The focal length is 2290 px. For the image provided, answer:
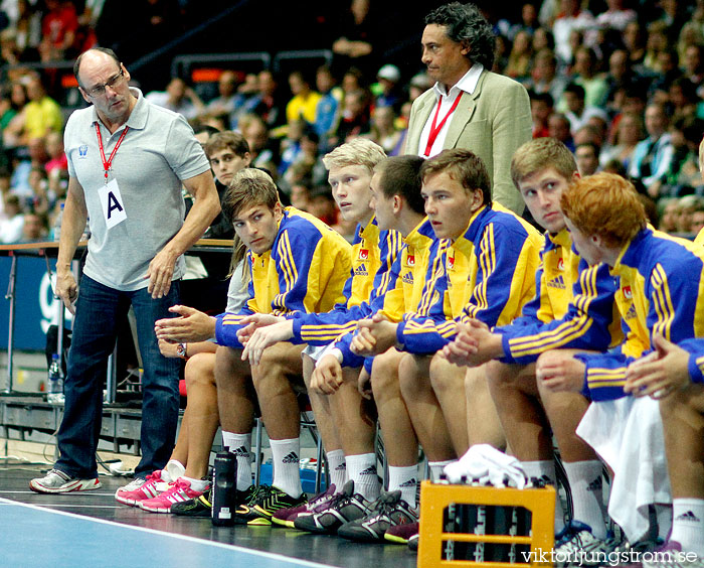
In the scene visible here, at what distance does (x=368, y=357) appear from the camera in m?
8.22

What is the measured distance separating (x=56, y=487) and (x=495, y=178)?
8.46 ft

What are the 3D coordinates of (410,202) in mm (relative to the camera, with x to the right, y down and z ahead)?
(212, -292, 8266)

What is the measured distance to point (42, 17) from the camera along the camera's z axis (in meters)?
31.4

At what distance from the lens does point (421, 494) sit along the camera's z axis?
20.2 feet

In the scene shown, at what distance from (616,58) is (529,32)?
259 centimetres

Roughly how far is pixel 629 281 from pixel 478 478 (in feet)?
2.43

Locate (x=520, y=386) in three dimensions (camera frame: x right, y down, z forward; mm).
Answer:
(513, 311, 6977)

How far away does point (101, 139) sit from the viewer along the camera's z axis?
403 inches

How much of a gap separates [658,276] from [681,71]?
11.6 meters

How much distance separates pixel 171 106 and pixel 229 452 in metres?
17.6

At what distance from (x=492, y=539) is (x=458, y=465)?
234 millimetres

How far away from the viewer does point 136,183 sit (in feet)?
33.2

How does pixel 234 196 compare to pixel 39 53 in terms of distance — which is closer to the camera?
pixel 234 196

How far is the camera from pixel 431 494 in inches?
241

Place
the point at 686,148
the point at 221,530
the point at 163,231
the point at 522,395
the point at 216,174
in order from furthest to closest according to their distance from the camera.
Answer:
the point at 686,148 > the point at 216,174 > the point at 163,231 > the point at 221,530 > the point at 522,395

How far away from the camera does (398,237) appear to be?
8664 millimetres

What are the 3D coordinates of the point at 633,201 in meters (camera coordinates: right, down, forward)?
(0.79, -0.23, 6.40)

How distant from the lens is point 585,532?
22.0ft

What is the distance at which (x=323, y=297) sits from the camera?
9430 millimetres

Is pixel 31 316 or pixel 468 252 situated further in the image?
pixel 31 316

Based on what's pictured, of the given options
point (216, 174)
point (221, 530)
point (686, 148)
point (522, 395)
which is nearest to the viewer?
point (522, 395)

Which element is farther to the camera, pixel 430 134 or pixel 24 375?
pixel 24 375
